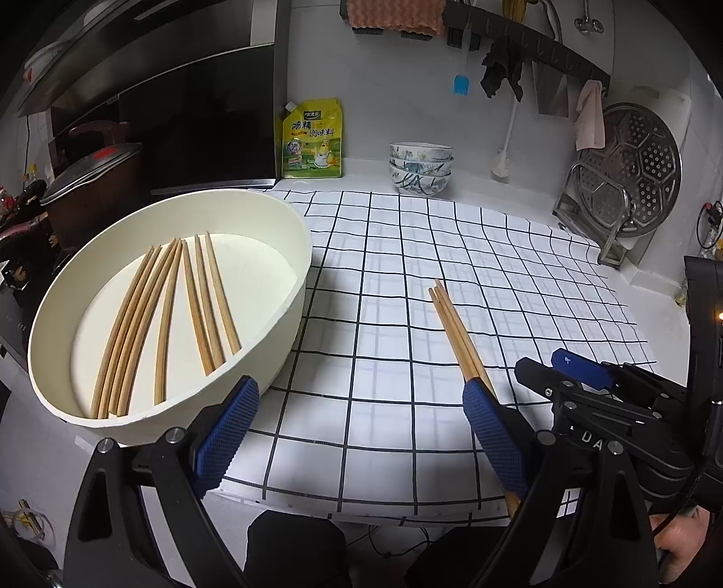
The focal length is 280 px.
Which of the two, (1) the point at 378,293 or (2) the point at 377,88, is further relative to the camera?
(2) the point at 377,88

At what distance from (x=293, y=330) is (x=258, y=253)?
14.0 centimetres

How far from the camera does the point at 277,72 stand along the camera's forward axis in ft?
1.191

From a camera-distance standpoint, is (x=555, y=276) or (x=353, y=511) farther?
(x=555, y=276)

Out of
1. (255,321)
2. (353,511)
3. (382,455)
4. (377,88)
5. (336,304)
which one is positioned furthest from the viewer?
(377,88)

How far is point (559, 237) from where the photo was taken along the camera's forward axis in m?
0.404

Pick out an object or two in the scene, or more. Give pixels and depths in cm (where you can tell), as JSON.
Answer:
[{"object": "cream basin", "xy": [289, 290]}, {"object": "checked cloth", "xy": [398, 253], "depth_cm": 34.1}]

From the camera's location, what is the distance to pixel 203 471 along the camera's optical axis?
0.060 metres

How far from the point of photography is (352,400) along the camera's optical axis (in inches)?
7.81

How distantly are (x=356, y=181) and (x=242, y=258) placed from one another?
13.90 inches

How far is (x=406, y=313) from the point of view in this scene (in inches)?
10.55

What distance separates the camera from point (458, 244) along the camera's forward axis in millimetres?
375

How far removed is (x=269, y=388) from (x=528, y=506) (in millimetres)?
191

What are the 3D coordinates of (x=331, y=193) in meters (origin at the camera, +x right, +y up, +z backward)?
(-0.050, 0.185, -0.438)

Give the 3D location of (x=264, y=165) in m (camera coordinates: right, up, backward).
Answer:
(-0.195, 0.277, -0.485)

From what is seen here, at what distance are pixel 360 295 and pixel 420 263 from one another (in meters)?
0.096

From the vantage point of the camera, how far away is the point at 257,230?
0.293 m

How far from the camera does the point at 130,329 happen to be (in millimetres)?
185
